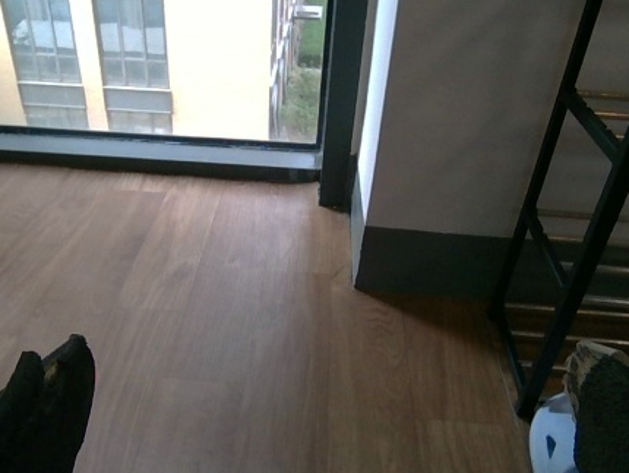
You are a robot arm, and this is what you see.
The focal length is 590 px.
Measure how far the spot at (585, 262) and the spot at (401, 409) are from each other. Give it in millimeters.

280

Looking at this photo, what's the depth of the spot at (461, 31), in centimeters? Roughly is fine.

64

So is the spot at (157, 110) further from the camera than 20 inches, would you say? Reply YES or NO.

YES

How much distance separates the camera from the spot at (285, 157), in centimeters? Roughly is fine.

118

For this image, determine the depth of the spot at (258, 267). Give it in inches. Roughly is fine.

36

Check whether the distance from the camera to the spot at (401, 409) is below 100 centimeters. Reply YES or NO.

YES

